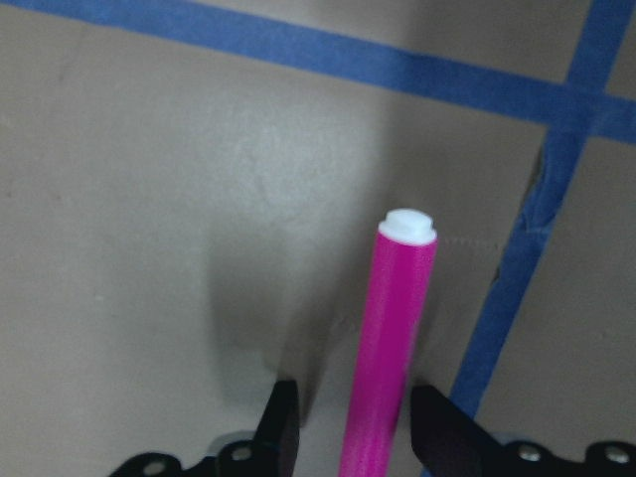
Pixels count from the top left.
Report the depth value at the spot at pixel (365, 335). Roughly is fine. 13 centimetres
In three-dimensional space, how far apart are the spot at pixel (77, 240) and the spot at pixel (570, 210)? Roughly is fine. 14 centimetres
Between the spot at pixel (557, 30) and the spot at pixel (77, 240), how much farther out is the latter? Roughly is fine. 3 centimetres
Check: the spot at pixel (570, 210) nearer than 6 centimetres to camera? no
